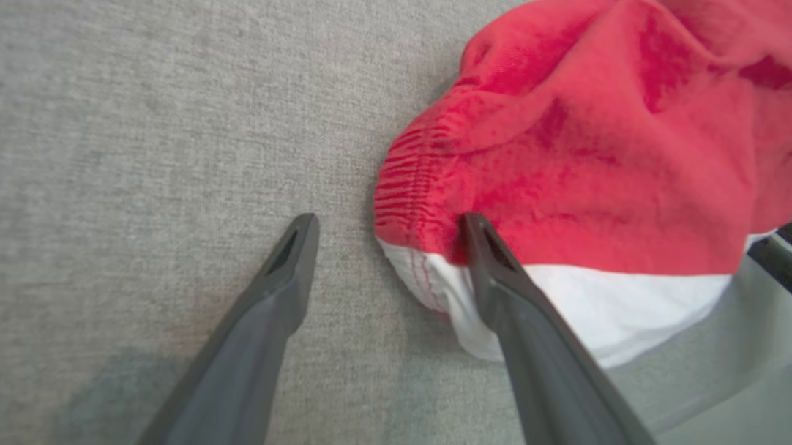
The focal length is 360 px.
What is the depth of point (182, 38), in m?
0.096
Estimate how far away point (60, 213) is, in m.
0.074
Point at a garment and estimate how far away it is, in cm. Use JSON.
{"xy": [626, 138], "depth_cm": 10.1}
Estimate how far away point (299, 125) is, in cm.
10.6
